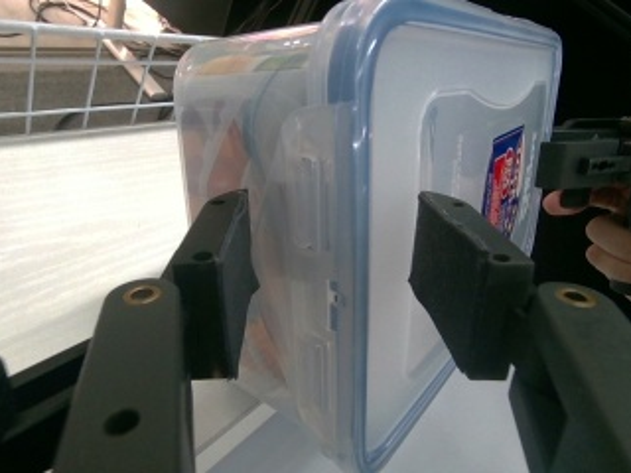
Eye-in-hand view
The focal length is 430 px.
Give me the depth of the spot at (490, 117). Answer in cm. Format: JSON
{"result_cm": 19.2}

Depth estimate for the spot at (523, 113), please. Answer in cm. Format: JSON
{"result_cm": 22.0}

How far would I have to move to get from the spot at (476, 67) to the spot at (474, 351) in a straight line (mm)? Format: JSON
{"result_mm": 126}

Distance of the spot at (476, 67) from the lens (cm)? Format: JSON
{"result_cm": 16.9}

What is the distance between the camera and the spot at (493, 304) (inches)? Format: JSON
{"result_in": 3.2}

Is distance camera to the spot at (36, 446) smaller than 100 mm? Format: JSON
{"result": true}

